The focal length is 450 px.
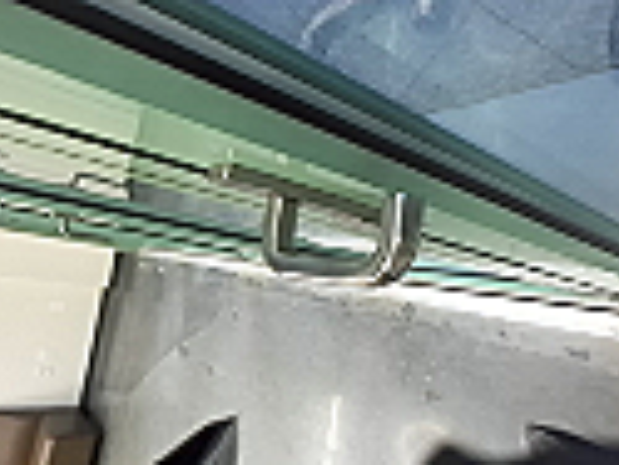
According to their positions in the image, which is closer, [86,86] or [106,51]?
[106,51]

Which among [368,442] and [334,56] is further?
[368,442]

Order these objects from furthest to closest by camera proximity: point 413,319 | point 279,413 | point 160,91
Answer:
1. point 279,413
2. point 413,319
3. point 160,91

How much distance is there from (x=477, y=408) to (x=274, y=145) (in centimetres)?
127.2

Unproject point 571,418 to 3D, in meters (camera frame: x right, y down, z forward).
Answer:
(0.644, 0.457, 1.080)

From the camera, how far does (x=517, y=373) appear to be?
3.953 feet

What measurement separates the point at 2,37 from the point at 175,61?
0.185 ft

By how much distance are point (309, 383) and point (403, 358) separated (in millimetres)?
523

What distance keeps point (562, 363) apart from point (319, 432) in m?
1.00

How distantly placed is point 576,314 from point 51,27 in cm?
125.7

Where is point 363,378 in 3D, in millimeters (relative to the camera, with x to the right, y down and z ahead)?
(201, 538, 1641)

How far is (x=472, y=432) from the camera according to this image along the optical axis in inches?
50.16

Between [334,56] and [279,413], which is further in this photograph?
[279,413]

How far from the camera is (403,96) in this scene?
0.21 metres

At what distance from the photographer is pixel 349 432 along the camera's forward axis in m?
1.65

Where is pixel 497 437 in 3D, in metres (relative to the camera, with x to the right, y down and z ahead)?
(0.516, 0.565, 1.214)

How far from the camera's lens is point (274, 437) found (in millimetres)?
1995

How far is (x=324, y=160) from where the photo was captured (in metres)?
0.26

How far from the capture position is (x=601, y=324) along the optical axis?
106.5 cm

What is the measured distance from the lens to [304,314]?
1987 millimetres

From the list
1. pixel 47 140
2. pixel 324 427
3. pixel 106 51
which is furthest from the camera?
pixel 324 427

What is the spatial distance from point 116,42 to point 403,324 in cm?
149.2

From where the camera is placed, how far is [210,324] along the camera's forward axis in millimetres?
2693
